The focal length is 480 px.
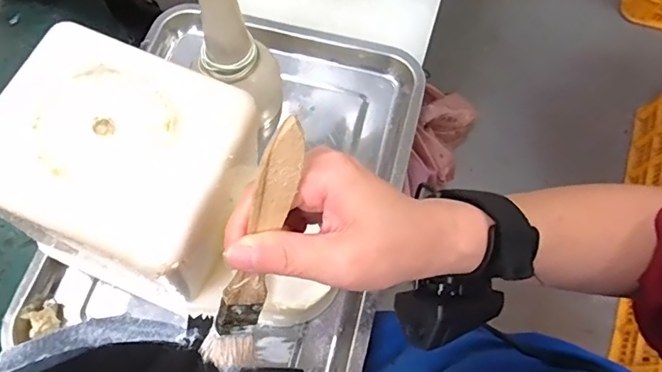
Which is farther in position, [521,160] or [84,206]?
[521,160]

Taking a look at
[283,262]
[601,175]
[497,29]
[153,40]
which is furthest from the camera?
[497,29]

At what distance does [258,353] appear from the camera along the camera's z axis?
396 mm

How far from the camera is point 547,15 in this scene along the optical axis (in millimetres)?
1696

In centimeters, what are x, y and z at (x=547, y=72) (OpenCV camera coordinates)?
(69.0, -36.4, 161.8)

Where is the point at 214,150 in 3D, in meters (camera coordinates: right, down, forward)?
(-0.071, -0.022, 0.282)

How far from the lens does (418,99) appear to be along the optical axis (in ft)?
1.57

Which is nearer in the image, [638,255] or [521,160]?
[638,255]

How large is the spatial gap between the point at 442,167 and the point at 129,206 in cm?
108.5

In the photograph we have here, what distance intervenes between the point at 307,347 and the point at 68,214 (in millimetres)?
228

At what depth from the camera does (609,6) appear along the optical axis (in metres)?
1.73

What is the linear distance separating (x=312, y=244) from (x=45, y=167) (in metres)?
0.17

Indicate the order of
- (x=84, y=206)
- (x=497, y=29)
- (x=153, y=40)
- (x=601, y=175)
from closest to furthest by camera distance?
(x=84, y=206) → (x=153, y=40) → (x=601, y=175) → (x=497, y=29)

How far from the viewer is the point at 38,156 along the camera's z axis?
26.3cm

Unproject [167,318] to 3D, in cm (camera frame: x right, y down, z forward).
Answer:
(-13.8, 11.1, 38.8)

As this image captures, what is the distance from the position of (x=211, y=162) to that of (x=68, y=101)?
96mm

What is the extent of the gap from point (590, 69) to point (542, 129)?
0.943 feet

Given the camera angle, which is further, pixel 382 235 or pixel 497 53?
pixel 497 53

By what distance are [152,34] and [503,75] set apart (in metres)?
1.33

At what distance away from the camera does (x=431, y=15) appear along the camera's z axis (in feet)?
1.81

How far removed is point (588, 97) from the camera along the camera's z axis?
1585 millimetres

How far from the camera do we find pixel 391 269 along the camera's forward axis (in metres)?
0.23

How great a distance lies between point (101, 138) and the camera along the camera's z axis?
274 mm
